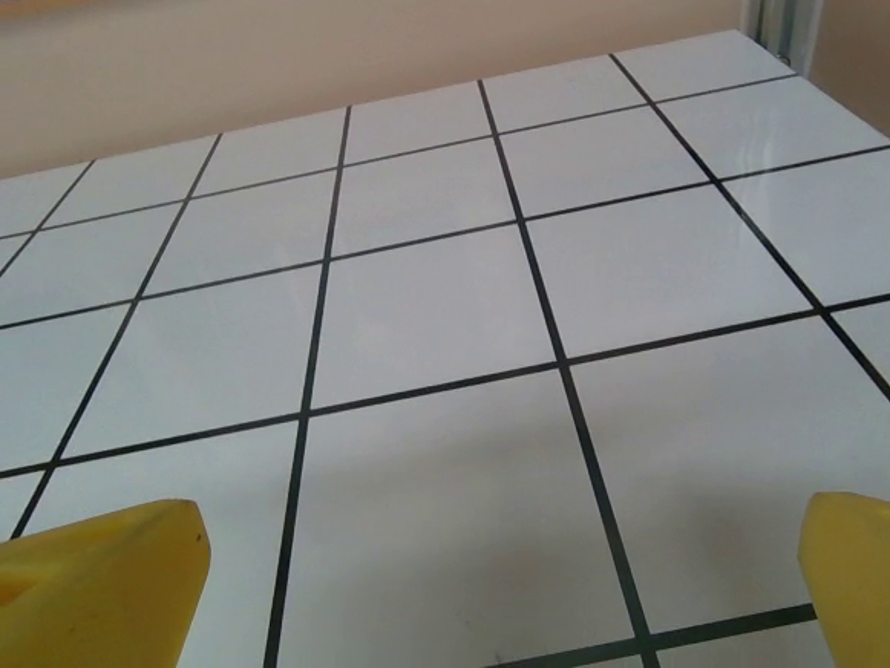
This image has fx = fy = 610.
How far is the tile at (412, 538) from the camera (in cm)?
18.6
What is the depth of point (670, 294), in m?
0.246
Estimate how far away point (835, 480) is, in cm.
17.7
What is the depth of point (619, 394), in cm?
21.3
